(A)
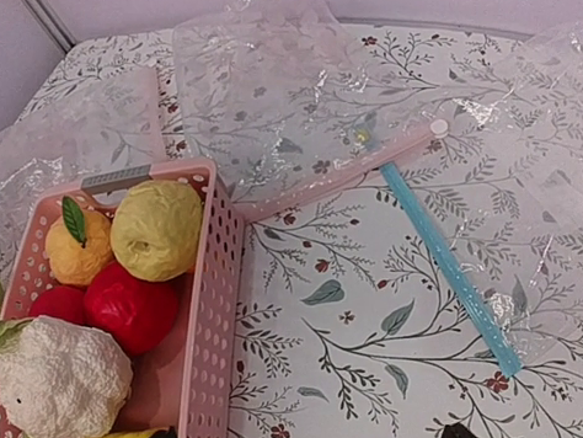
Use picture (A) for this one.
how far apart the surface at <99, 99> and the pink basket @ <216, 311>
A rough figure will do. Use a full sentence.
The straight-line distance between the surface at <99, 99> and the pink basket @ <216, 311> is 444 mm.
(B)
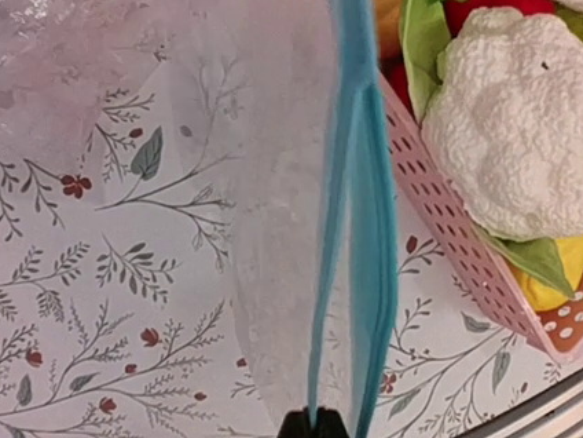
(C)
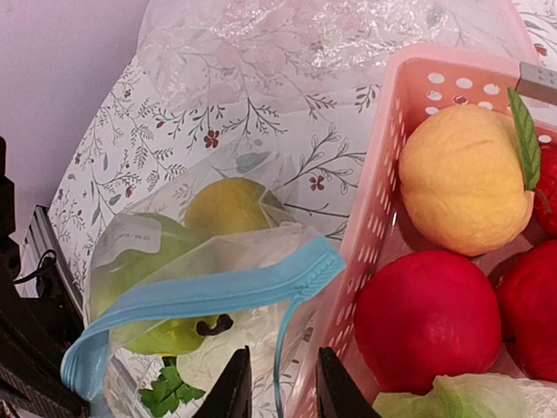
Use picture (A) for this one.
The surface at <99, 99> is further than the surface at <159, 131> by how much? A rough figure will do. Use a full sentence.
The difference in camera distance, the surface at <99, 99> minus the surface at <159, 131>, is 104 mm.
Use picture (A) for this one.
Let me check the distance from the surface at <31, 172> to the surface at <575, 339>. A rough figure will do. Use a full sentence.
The Euclidean distance from the surface at <31, 172> to the surface at <575, 339> measures 553 mm.
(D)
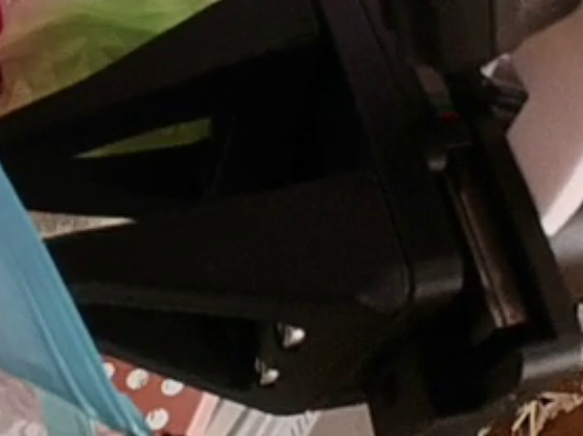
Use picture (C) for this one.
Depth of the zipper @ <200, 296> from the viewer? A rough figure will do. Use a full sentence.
The range from the camera to the zipper @ <200, 296> is 64 mm.
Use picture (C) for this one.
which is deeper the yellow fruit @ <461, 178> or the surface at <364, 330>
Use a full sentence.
Of the two, the yellow fruit @ <461, 178> and the surface at <364, 330>, the farther is the surface at <364, 330>.
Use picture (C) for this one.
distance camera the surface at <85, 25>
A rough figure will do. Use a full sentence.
Measured from the camera, the surface at <85, 25> is 308 mm away.
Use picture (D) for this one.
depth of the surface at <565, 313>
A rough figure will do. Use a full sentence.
The distance from the camera to the surface at <565, 313> is 110 mm.
